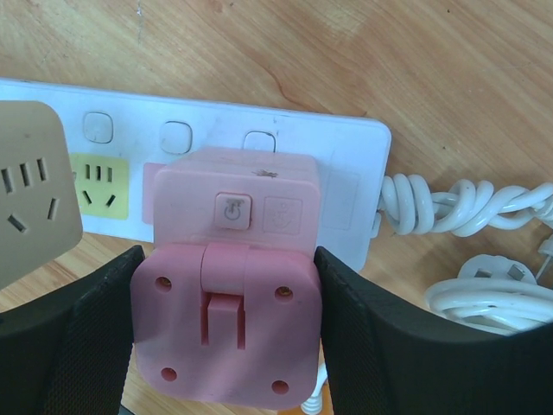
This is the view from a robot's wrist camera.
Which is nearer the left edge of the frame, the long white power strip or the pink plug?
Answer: the long white power strip
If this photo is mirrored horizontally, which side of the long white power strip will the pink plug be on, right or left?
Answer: left
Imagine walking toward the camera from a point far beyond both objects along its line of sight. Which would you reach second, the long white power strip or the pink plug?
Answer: the pink plug
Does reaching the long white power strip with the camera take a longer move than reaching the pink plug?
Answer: yes
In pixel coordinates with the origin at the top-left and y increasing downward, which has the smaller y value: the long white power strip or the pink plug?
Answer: the long white power strip
